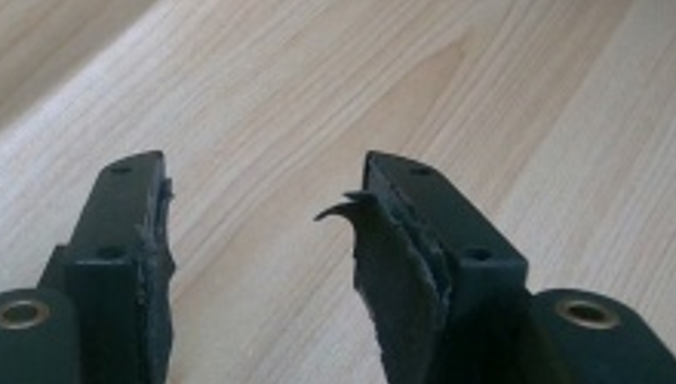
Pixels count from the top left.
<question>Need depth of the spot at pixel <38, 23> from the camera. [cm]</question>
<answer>about 18 centimeters</answer>
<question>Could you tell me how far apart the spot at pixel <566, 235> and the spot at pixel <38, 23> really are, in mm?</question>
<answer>about 165 millimeters</answer>
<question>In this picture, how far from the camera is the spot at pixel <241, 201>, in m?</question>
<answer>about 0.18 meters</answer>
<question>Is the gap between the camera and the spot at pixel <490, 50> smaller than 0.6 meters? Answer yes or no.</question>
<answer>yes</answer>
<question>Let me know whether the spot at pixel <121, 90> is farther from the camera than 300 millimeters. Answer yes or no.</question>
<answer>no</answer>
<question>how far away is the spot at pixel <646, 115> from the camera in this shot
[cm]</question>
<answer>about 24 centimeters</answer>
